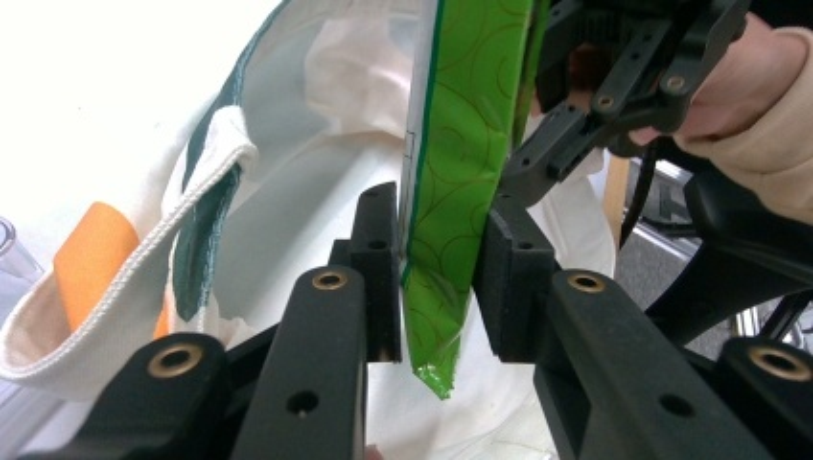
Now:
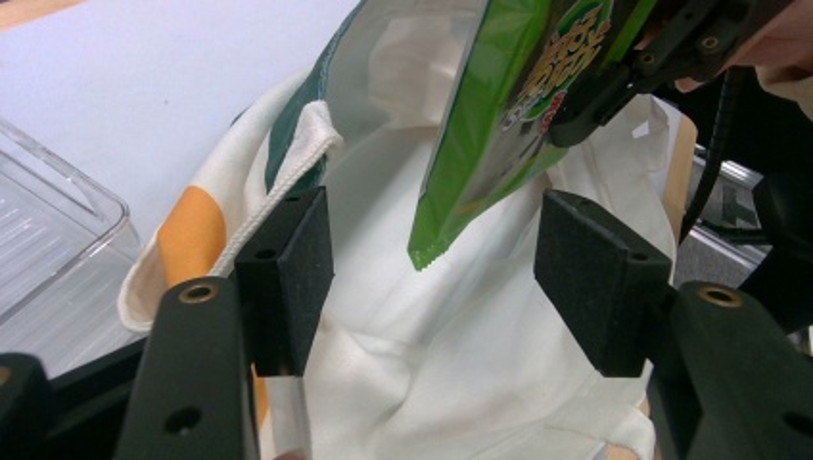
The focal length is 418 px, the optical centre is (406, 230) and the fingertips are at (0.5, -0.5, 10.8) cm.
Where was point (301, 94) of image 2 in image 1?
[220, 100]
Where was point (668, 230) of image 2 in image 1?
[607, 232]
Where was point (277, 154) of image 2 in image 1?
[191, 165]
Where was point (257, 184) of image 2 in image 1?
[175, 198]
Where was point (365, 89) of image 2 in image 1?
[301, 93]
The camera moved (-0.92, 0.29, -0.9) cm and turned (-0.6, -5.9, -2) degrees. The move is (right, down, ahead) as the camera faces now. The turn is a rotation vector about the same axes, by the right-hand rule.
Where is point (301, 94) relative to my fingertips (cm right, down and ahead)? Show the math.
Match in image 1: (220, 100)
Lens distortion: small, but the point shifts too little to triangulate reliably
Estimated depth ~ 16.6 cm
Right of the camera = (x - centre x) * depth / focal length = (301 - 406) * 16.6 / 418 = -4.2 cm
Down from the camera = (y - centre y) * depth / focal length = (94 - 230) * 16.6 / 418 = -5.4 cm
Offset = (right, down, depth) - fingertips = (-4.2, -5.4, 16.6) - (0.5, -0.5, 10.8) = (-4.7, -4.9, 5.8) cm
If I closed now, would that point be between the fingertips? no
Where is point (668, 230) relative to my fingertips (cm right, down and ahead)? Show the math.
Match in image 1: (607, 232)
Lens distortion: small
Corrected for the turn = (607, 232) rotated by (0.6, 5.9, 2) degrees = (663, 236)
Disparity in y = 236 - 230 = 6 px, too small to triangulate
Estimated depth ~ 23.4 cm
Right of the camera = (x - centre x) * depth / focal length = (668 - 406) * 23.4 / 418 = 14.7 cm
Down from the camera = (y - centre y) * depth / focal length = (230 - 230) * 23.4 / 418 = 0.0 cm
Offset = (right, down, depth) - fingertips = (14.7, 0.0, 23.4) - (0.5, -0.5, 10.8) = (14.2, 0.5, 12.6) cm
If I closed now, would that point be between the fingertips? no
